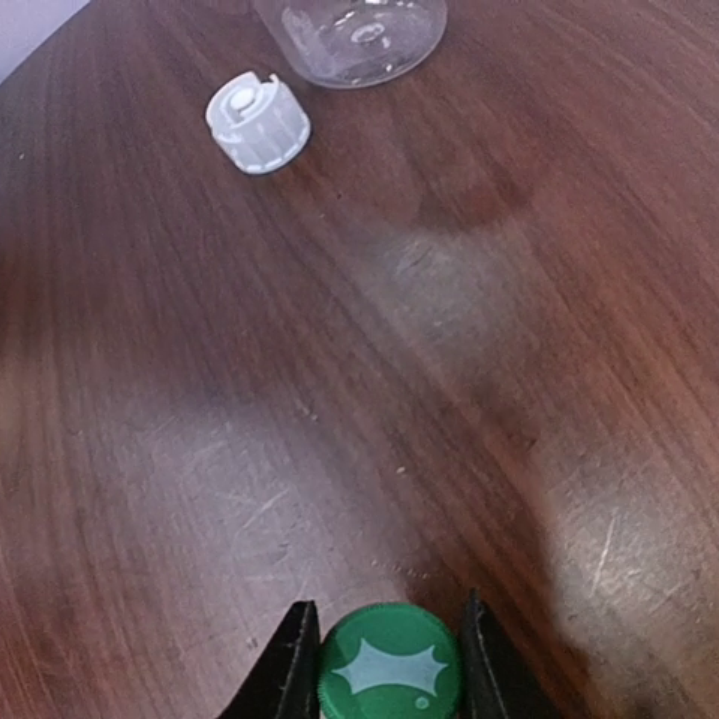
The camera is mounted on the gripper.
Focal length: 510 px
Which direction, right or left, is a sideways-moving arm going if it passes over the green cap near 391,655 before the white cap near 258,120?
Left.
If a function returns true when its first argument is nearer the camera, does `check(the green cap near 391,655, the white cap near 258,120)` return true?
Yes.
If the white cap near 258,120 and the green cap near 391,655 traded places, would the green cap near 391,655 then be on the right or left of the white cap near 258,120 in the photo?
Left.
If a fog effect that thickens with distance were added to this image, which of the white cap near 258,120 or the green cap near 391,655 would look more washed out?
The white cap.
